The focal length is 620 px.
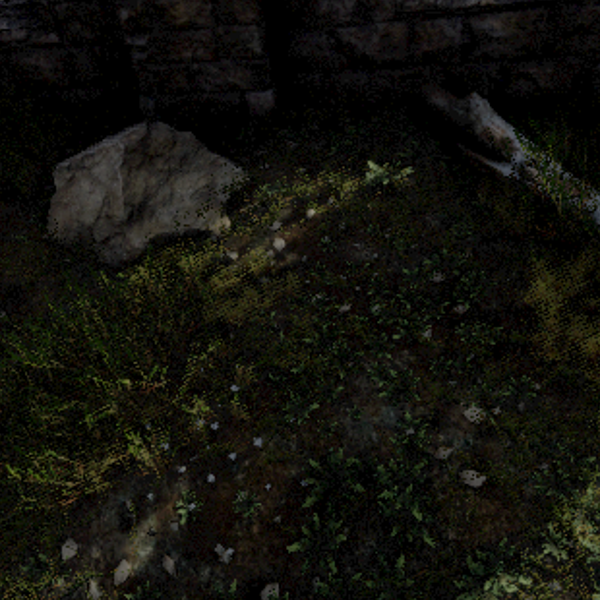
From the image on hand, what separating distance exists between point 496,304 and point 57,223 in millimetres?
3695

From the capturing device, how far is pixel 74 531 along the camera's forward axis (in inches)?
153

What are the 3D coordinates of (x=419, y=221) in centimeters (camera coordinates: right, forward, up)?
(92, 511, 66)

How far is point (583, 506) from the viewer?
359cm

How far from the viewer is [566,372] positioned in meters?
4.09

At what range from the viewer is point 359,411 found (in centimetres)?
408

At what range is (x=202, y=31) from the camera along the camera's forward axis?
525cm

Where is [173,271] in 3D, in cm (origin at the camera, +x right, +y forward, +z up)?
(-100, 473, 24)

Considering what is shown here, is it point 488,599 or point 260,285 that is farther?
point 260,285

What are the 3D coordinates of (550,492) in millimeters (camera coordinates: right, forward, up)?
(1232, 3499, -945)

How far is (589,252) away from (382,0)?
2668 millimetres

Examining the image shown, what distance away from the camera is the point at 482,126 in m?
5.45

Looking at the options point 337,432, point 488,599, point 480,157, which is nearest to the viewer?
point 488,599

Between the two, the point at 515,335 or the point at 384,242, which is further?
the point at 384,242

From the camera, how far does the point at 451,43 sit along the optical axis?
18.2 feet

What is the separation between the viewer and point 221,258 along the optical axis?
503 cm

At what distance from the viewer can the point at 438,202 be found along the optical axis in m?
5.08

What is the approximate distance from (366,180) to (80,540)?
357 centimetres

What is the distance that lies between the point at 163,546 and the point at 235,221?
8.41 feet

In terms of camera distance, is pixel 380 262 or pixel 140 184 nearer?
pixel 380 262

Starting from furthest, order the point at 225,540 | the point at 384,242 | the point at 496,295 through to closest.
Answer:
the point at 384,242, the point at 496,295, the point at 225,540

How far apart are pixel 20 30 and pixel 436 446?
17.9 ft

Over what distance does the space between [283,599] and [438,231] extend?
288 cm
